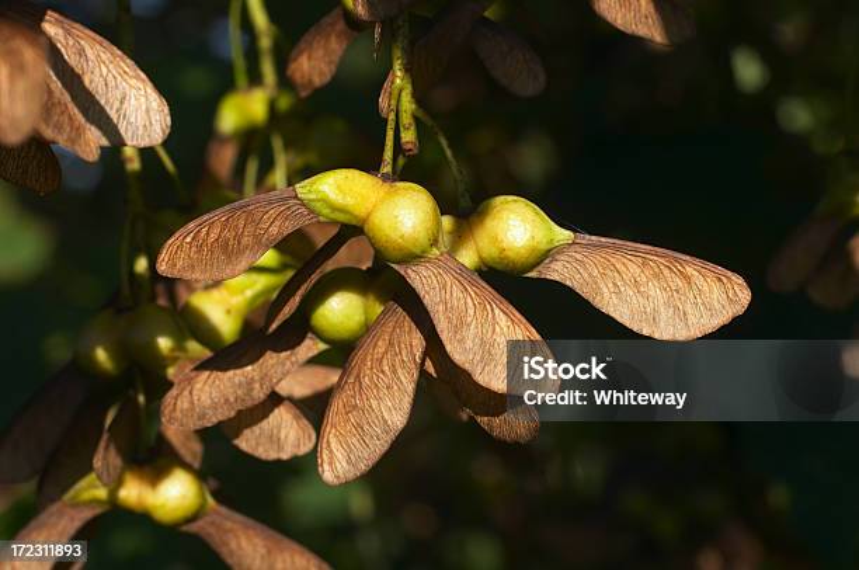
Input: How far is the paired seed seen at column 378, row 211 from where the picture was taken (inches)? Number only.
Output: 9.7
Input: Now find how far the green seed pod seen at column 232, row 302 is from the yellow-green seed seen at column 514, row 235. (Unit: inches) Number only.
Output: 2.0
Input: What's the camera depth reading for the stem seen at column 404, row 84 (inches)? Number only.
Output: 10.2
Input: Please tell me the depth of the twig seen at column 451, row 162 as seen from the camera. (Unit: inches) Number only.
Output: 10.3
